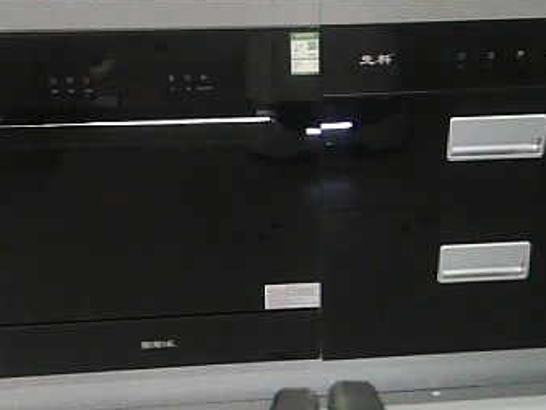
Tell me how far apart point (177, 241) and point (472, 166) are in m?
0.51

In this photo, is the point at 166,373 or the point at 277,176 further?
the point at 166,373

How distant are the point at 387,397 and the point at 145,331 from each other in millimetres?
477

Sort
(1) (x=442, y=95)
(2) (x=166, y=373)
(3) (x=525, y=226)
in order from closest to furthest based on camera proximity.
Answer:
1. (1) (x=442, y=95)
2. (3) (x=525, y=226)
3. (2) (x=166, y=373)

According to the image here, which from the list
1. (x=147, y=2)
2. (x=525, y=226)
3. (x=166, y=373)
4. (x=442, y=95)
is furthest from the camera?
(x=166, y=373)

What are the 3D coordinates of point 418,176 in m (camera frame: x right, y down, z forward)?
(0.242, -0.047, 1.326)

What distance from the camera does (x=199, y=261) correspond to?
1372mm

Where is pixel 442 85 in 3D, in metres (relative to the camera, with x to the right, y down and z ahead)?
(0.267, -0.188, 1.258)

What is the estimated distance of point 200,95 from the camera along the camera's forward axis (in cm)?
125.0

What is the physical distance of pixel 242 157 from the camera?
1.29m

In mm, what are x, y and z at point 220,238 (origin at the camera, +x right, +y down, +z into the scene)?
(-89, 57, 1355)

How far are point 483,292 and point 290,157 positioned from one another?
1.460 feet

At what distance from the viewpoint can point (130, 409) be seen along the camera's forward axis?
151.7cm

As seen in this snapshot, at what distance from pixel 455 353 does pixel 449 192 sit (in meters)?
0.34

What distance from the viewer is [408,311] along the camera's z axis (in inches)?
56.82

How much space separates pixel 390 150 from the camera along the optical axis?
1.30 m

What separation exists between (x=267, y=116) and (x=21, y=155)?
0.38 meters

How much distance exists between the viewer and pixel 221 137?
126.9 cm

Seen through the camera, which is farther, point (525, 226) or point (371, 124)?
point (525, 226)

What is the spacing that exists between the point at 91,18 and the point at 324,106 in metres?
0.37

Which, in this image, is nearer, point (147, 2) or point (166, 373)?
point (147, 2)

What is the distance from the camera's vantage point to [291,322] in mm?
1441

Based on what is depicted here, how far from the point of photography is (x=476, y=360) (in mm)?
1500
